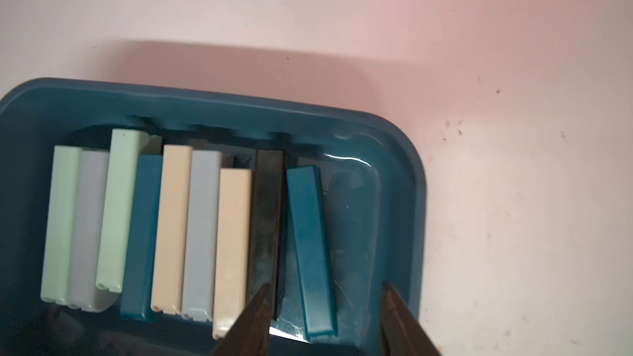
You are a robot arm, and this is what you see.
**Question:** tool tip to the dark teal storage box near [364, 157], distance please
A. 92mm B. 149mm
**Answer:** B

